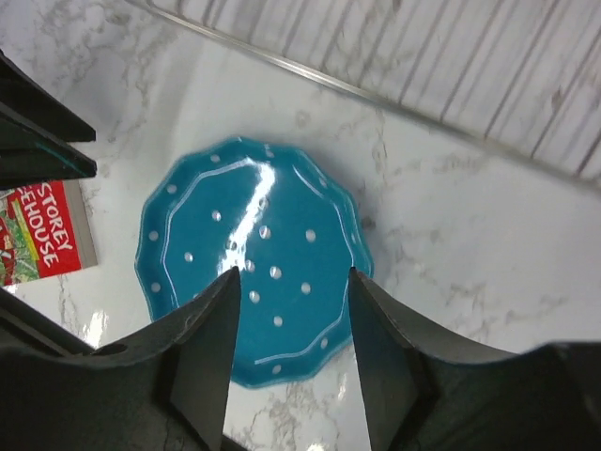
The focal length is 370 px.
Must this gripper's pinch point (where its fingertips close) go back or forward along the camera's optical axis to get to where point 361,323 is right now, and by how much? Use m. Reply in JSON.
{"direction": "back", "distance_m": 0.030}

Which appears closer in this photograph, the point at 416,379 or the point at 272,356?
the point at 416,379

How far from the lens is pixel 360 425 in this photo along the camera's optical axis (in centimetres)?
29.7

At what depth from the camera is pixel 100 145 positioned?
339mm

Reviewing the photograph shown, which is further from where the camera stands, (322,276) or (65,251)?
(65,251)

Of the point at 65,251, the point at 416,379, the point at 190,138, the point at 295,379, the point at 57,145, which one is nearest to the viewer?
the point at 416,379

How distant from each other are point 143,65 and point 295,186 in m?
0.18

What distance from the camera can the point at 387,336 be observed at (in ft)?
0.28

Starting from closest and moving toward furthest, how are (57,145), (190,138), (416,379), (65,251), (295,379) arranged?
1. (416,379)
2. (57,145)
3. (295,379)
4. (190,138)
5. (65,251)

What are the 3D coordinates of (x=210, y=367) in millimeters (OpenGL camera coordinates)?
(-23, -37, -97)

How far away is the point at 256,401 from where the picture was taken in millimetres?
319

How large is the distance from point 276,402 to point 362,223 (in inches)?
6.75

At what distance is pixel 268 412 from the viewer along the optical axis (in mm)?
317

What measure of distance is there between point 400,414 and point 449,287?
8.48 inches

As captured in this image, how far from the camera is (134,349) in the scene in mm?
73

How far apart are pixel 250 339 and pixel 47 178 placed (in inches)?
7.64

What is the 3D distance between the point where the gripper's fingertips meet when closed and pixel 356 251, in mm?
129

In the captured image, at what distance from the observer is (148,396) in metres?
0.06

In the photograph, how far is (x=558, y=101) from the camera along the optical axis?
0.24 m

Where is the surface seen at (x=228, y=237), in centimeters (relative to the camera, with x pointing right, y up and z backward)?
(-5.8, -0.9, -30.3)

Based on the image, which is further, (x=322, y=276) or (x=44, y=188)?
(x=44, y=188)

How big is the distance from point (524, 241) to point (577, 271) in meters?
0.04

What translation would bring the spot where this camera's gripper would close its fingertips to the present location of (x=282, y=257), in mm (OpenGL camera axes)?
(-11, -4, -142)

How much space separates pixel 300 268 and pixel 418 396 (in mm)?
225

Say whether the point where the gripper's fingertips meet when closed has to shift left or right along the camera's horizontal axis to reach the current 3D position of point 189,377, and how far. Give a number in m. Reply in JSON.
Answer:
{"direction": "left", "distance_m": 0.022}

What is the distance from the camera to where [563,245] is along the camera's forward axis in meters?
0.25

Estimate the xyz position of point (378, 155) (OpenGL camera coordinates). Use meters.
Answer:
(0.060, 0.053, -0.275)
